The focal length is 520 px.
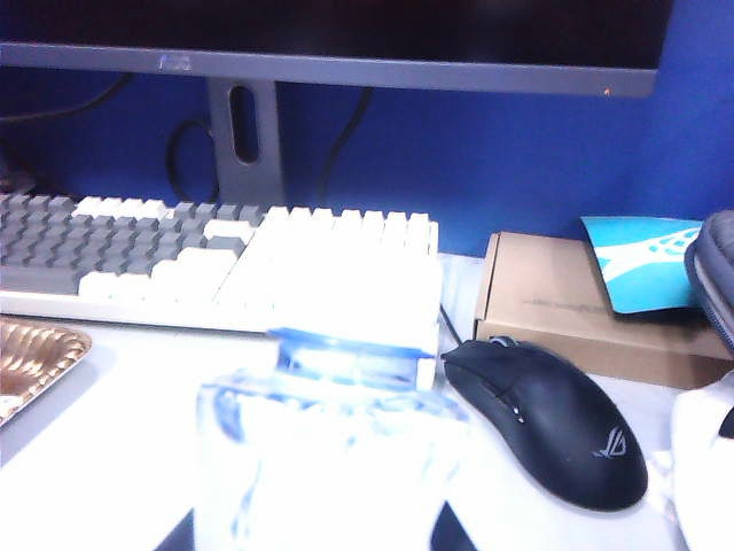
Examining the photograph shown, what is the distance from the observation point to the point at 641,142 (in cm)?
43.0

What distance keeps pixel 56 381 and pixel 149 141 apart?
310 mm

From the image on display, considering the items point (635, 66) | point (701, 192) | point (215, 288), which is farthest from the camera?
point (701, 192)

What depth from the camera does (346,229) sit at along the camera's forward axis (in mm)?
417

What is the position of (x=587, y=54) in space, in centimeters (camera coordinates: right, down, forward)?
(12.4, -12.7, 30.4)

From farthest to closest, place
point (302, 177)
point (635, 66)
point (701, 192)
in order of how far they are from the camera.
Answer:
point (302, 177), point (701, 192), point (635, 66)

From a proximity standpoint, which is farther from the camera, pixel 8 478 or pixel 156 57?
pixel 156 57

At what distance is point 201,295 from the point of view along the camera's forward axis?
1.157 ft

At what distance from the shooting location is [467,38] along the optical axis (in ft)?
1.033

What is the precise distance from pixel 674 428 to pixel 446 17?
255 millimetres

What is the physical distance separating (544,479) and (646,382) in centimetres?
12.5

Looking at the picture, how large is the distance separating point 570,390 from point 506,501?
63 millimetres

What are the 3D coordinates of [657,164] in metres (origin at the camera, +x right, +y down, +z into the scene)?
(0.236, -0.091, 0.436)

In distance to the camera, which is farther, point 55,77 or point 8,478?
point 55,77

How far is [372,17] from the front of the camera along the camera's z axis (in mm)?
322

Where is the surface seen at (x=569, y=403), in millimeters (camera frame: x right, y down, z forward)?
(97, 64, 261)

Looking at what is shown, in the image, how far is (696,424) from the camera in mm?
229

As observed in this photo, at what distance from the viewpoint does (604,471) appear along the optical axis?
9.52 inches

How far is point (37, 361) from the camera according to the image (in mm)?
323

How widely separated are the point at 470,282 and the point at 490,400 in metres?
0.188

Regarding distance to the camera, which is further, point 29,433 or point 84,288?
point 84,288

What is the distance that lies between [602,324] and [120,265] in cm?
33.7

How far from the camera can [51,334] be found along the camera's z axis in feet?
1.068
